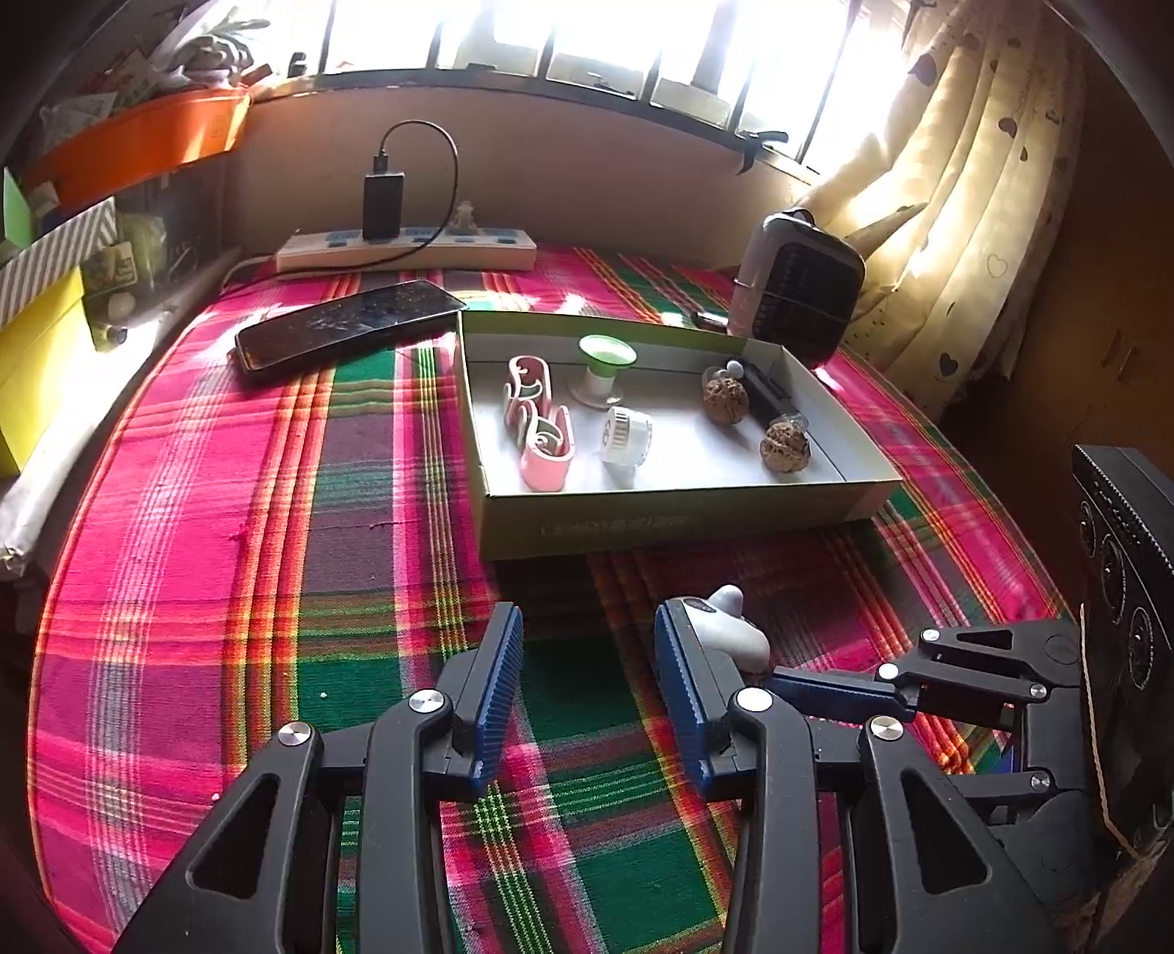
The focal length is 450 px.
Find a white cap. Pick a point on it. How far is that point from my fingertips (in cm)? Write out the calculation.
Where the fingertips would meet: pixel (586, 616), depth ~ 13.1 cm
White cap: pixel (626, 434), depth ~ 20.4 cm
Ahead = object depth - fingertip depth = 20.4 - 13.1 = 7.3 cm
Right of the fingertips ~ 1.8 cm
Down from the fingertips ~ -6.4 cm
Distance = sqrt(ahead**2 + right**2 + down**2) = sqrt(7.3**2 + 1.8**2 + (-6.4)**2) = 9.9 cm
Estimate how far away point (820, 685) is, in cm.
13.2
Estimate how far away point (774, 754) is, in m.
0.062
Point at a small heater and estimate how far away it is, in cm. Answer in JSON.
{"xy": [799, 293], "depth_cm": 32.6}
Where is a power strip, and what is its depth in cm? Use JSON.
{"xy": [408, 237], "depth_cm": 35.8}
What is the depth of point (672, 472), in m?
0.230
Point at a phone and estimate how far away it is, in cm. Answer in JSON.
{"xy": [344, 326], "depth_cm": 24.6}
